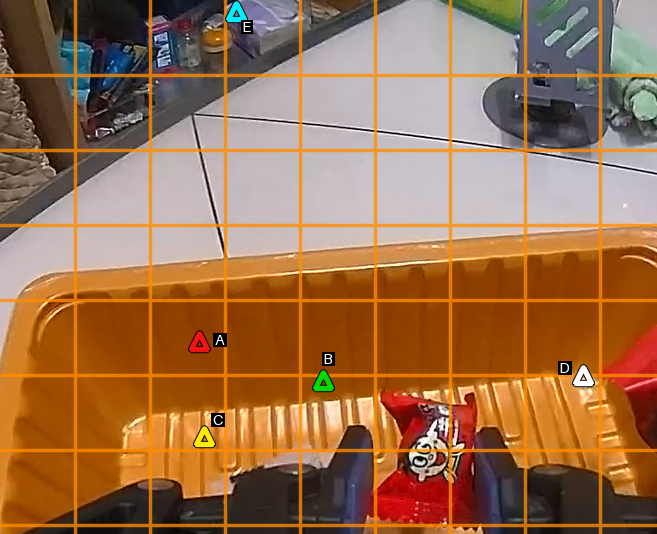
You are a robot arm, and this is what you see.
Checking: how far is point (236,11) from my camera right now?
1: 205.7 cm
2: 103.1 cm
2
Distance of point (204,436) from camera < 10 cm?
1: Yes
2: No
2
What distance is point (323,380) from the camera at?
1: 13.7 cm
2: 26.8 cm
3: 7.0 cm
2
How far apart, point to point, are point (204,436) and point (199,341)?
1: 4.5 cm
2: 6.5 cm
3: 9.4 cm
1
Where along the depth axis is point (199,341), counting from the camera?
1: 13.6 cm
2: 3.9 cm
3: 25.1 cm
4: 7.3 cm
3
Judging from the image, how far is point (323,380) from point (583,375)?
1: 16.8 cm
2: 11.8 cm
2
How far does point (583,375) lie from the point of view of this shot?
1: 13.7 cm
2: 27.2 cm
2
